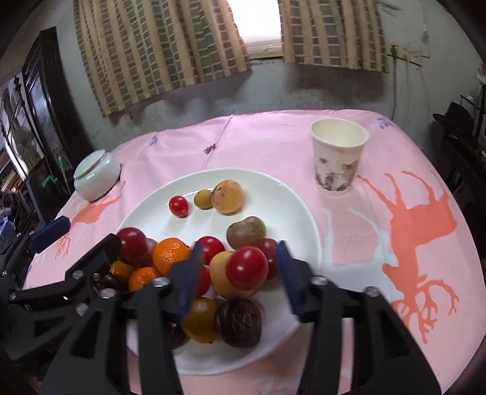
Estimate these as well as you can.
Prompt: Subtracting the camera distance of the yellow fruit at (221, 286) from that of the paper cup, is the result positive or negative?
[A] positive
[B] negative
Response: A

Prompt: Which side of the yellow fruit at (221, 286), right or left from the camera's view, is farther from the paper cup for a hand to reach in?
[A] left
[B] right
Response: A

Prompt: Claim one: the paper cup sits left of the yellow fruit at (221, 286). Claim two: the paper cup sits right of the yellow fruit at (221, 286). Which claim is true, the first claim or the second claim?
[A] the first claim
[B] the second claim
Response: B

